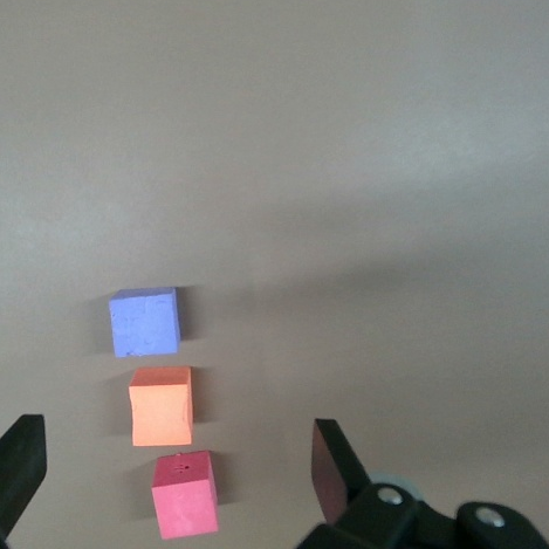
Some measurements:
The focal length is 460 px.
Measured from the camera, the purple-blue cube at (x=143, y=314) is forty-four centimetres away.
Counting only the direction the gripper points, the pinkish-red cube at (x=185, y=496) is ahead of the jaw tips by twenty-eight centimetres.
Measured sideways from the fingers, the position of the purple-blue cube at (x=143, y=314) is five centimetres left.
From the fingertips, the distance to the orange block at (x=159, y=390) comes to twenty-nine centimetres.
